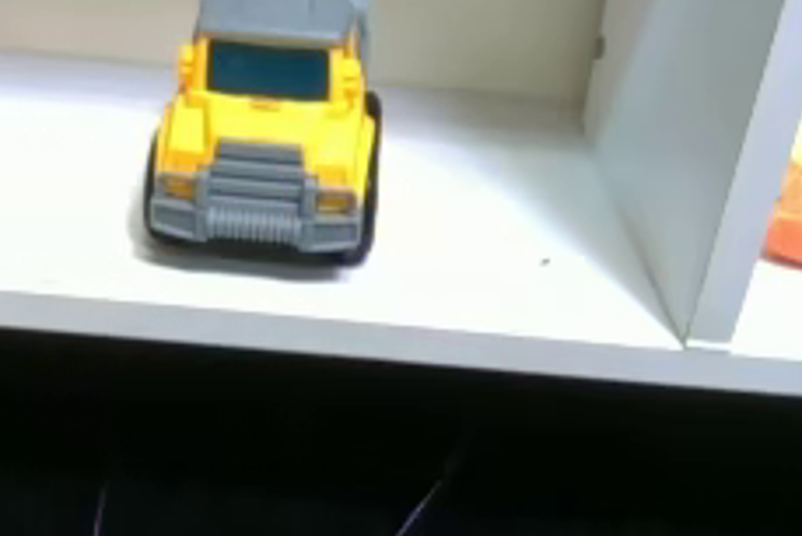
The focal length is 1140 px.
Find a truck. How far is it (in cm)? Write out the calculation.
Pixel: (267, 141)
Edges: (181, 86), (379, 109)
Size in the image = sqrt((379 - 181)^2 + (109 - 86)^2) = 199 px
Real size ≈ 5.3 cm
Distance from the camera = focal length * real size / size in the image = 1140 * 5.3 / 199 = 30.4 cm
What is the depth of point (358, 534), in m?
0.37
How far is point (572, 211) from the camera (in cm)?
36.5
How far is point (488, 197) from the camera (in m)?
0.37
